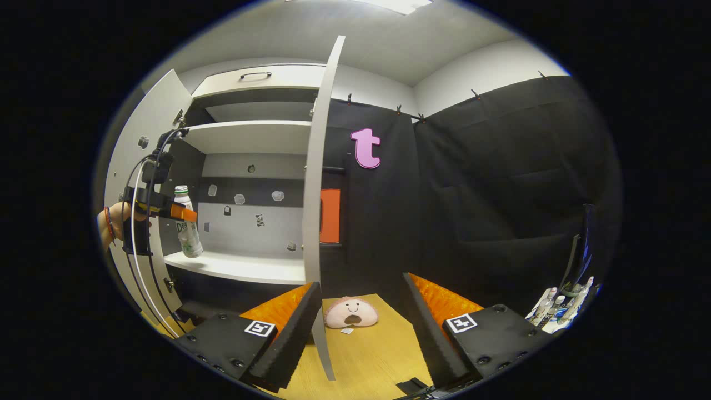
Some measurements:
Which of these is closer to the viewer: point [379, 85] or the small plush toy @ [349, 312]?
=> The small plush toy @ [349, 312]
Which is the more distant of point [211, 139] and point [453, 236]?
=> Point [453, 236]
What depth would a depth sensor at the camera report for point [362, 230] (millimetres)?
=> Around 1005 millimeters
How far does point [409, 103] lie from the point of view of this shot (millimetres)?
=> Around 2055 millimeters
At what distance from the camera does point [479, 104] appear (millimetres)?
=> Around 768 millimeters
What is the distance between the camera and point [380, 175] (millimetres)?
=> Around 1080 millimeters
